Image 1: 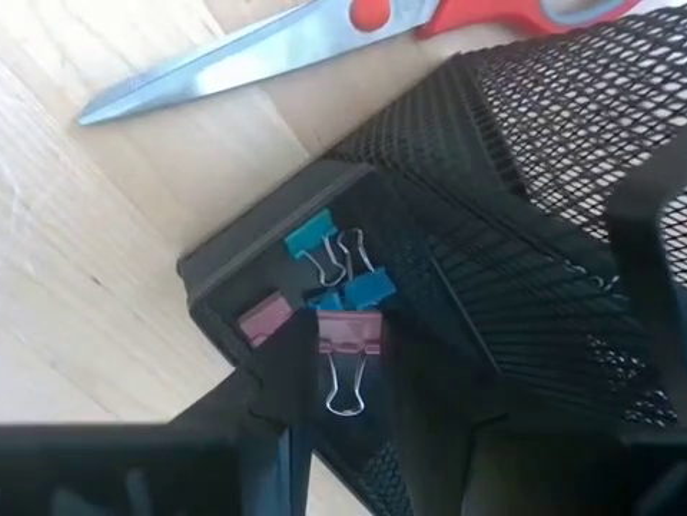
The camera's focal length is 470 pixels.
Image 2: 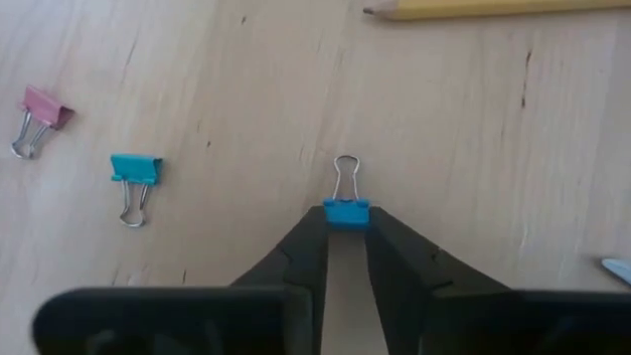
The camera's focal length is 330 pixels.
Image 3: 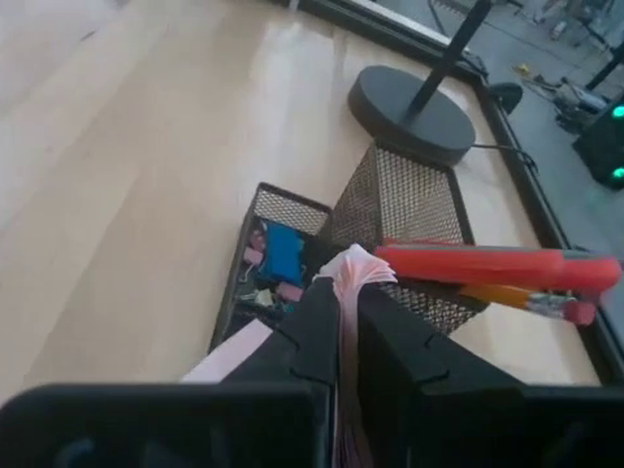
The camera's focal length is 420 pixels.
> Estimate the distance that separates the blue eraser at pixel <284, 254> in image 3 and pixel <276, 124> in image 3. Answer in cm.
Somewhere around 17.1 centimeters.
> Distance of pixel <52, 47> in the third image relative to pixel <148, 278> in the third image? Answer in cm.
Looks like 24.6 centimeters.
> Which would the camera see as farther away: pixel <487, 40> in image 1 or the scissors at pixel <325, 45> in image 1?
It would be pixel <487, 40> in image 1.
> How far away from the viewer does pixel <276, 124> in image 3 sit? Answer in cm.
It's roughly 39.8 centimeters from the lens.
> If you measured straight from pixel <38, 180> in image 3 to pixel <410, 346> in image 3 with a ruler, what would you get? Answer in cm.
They're about 26.5 centimeters apart.
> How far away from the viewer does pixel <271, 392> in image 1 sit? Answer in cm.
6.4 centimeters from the camera.
